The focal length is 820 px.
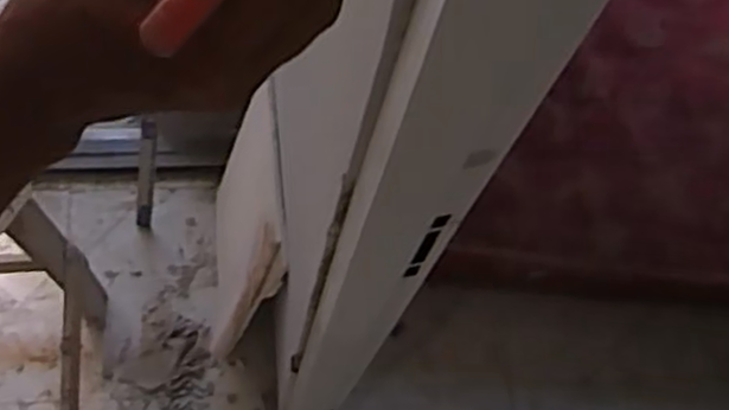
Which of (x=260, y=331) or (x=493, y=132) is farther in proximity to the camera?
(x=260, y=331)

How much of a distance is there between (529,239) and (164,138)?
0.837 meters

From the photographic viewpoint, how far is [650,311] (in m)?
1.823

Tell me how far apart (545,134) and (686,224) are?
1.100ft

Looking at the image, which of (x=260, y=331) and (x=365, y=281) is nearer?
(x=365, y=281)

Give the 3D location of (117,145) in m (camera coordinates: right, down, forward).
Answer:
(-0.559, -0.134, 1.828)

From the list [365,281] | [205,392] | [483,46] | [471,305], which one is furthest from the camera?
[471,305]

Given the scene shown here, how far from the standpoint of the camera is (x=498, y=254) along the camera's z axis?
1.690m

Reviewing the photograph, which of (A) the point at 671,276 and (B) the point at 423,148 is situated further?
(A) the point at 671,276

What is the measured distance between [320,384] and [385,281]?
19.97 inches

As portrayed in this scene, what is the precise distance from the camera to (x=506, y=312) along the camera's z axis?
6.033 ft

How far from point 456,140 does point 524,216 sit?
3.734 feet

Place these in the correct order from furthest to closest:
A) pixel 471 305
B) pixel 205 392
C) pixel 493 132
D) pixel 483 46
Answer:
pixel 471 305 > pixel 205 392 > pixel 493 132 > pixel 483 46

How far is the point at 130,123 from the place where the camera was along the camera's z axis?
1.863 m

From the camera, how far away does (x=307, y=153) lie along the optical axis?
4.375ft

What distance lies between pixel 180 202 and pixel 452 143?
4.369 feet

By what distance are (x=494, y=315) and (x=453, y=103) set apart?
1334mm

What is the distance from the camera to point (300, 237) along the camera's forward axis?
127.0cm

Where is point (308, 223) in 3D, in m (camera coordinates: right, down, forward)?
(-0.089, 0.030, 1.274)

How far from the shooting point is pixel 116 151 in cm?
182.7

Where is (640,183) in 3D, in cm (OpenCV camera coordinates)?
(55.6, -4.0, 174.3)

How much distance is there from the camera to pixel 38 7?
0.899 ft

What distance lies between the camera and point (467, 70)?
52.7 centimetres
